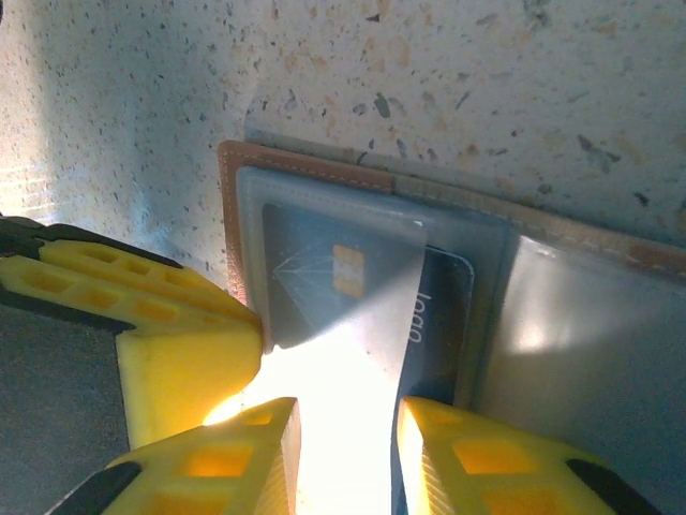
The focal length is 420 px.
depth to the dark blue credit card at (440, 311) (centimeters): 8.2
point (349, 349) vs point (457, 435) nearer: point (457, 435)
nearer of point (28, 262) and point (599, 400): point (599, 400)
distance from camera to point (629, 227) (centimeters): 6.3
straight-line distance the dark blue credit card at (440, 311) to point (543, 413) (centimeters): 2.6
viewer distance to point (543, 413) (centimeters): 7.6
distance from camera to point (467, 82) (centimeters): 7.2
